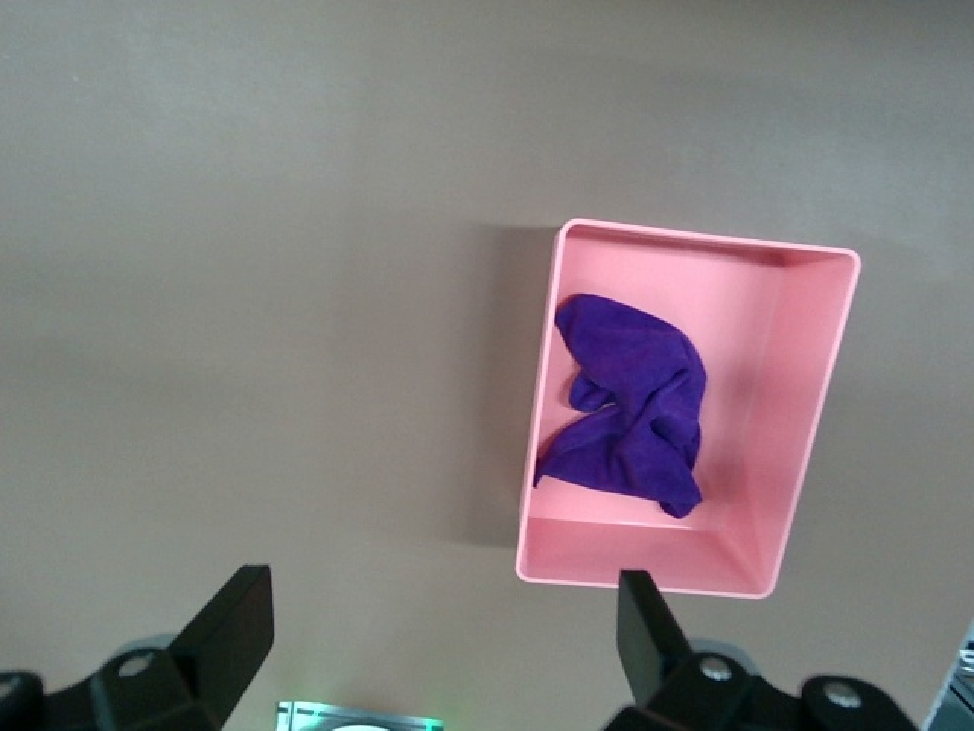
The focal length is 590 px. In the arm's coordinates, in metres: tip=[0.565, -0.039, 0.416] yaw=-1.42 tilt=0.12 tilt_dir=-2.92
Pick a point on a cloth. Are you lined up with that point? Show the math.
Cloth: at (641, 404)
Going straight down, the gripper lands at: (471, 326)
Gap right in the image ≈ 0.156 m
Gap up in the image ≈ -0.067 m
Image right, in the arm's axes = (cos(yaw), sin(yaw)) = (cos(-1.42), sin(-1.42)) = (0.150, -0.989)
Image up, in the arm's axes = (-sin(yaw), cos(yaw)) = (0.989, 0.150)
Move = gap right * image right + gap up * image up = 0.156 * (0.150, -0.989) + (-0.067) * (0.989, 0.150) = (-0.043, -0.164) m
Target = tip + move = (0.565, -0.039) + (-0.043, -0.164) = (0.522, -0.203) m
Length of the move = sqrt((-0.043)^2 + (-0.164)^2) = 0.170 m
Lined up (within 0.02 m)? 0.170 >= 0.02, so no
